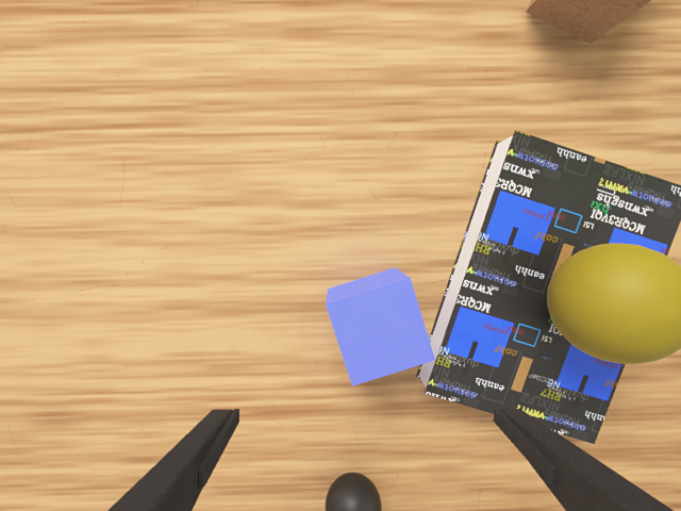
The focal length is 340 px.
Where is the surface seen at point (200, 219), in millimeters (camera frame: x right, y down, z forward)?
(-100, -25, 245)

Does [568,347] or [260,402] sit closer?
[568,347]

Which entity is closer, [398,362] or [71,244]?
[398,362]

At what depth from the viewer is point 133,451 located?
258 mm

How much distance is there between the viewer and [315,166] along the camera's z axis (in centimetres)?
24.3

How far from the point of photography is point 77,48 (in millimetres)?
235

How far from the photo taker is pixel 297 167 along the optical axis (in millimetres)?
243

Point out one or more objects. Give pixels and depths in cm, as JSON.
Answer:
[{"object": "ball", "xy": [618, 302], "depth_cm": 16.7}, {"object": "book", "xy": [514, 269], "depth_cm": 22.5}, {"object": "block", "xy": [378, 326], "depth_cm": 20.1}]

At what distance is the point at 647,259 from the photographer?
0.561 feet

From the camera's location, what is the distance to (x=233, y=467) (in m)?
0.260

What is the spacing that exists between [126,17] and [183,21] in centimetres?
3.9

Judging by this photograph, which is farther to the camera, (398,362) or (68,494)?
(68,494)

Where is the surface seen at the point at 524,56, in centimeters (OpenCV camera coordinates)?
(12.8, -13.9, 24.0)

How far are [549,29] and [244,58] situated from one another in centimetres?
21.3

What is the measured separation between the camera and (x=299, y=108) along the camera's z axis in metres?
0.240

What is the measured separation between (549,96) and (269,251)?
0.745ft

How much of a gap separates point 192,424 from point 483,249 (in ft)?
0.804

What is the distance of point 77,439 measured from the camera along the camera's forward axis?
0.842ft
